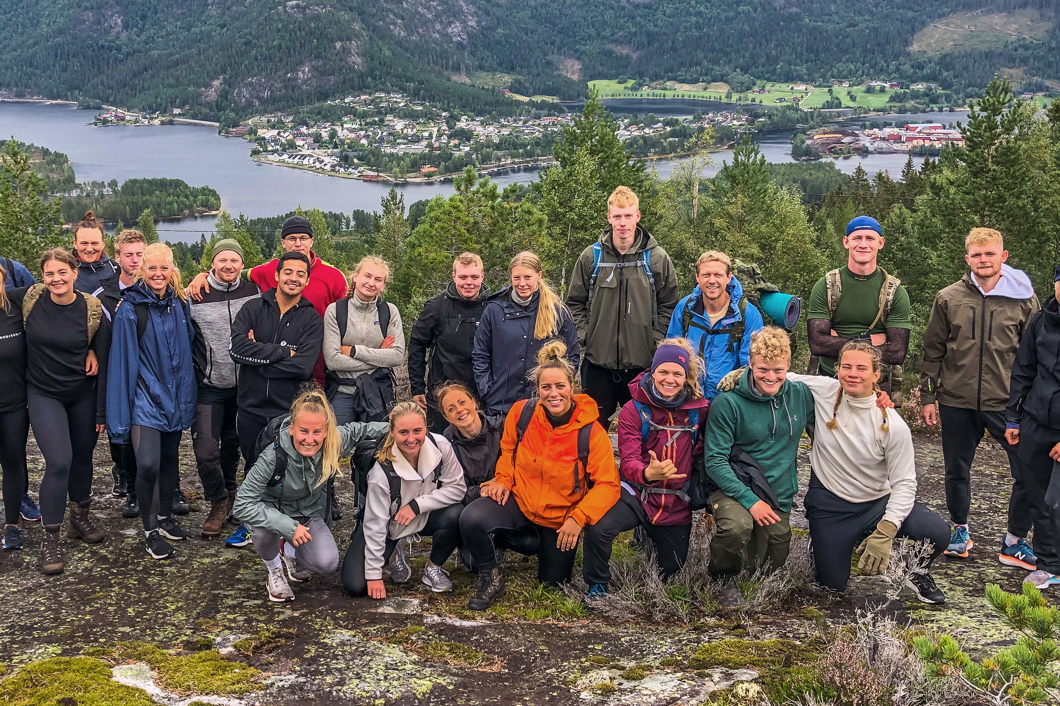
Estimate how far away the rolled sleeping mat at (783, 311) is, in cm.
565.6
